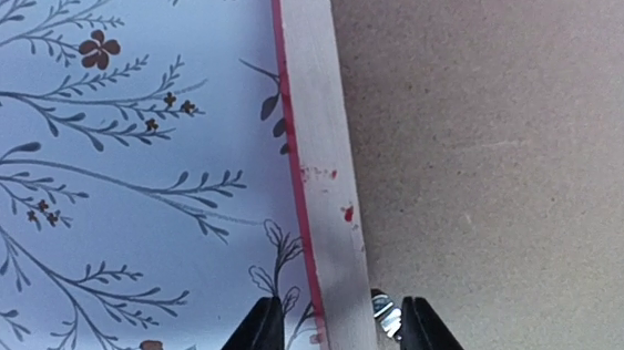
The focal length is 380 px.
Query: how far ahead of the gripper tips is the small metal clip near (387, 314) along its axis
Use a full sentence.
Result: Measured along the approach axis, the fingertips are short of the small metal clip near (387, 314) by 1.8 centimetres.
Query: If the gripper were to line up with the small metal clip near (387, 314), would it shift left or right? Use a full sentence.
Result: The small metal clip near (387, 314) lies to the gripper's right.
